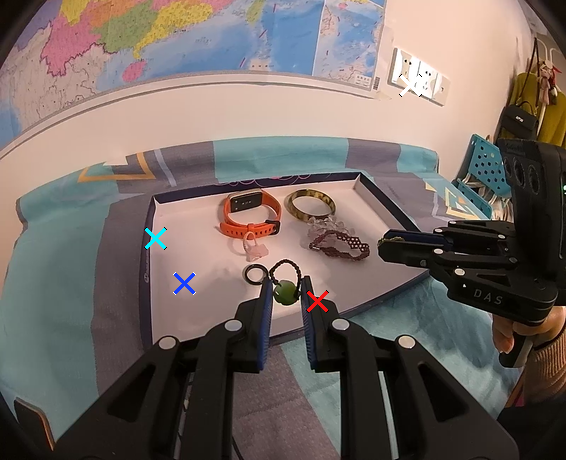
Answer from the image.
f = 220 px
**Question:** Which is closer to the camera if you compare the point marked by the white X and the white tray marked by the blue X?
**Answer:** The white tray marked by the blue X.

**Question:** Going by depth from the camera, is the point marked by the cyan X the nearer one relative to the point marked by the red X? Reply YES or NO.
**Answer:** NO.

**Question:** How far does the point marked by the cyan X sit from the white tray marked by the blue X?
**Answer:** About 6.9 cm.

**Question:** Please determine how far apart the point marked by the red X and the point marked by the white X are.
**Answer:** About 51.3 cm.

